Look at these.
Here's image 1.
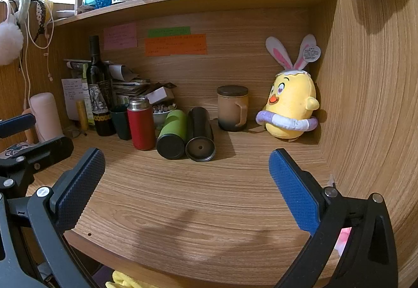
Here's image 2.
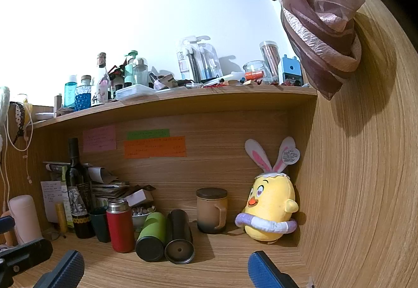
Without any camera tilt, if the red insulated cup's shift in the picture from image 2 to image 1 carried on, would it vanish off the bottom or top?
top

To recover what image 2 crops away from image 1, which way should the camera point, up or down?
down

